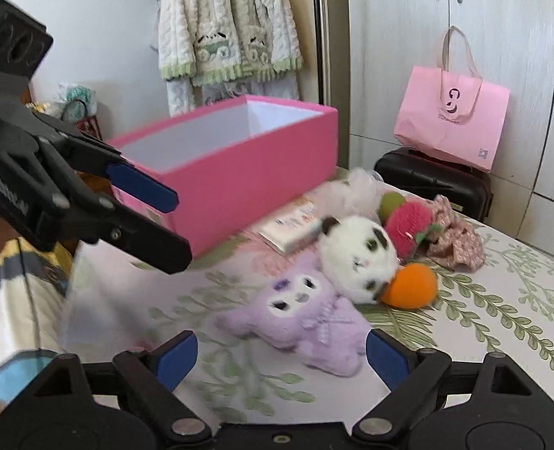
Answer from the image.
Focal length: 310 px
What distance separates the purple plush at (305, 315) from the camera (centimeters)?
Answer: 23.7
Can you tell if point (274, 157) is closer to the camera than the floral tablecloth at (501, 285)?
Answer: No
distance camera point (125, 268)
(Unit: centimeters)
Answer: 34.5
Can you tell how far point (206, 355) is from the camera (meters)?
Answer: 0.244
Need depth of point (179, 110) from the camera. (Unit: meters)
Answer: 1.119
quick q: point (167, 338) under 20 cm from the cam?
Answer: No
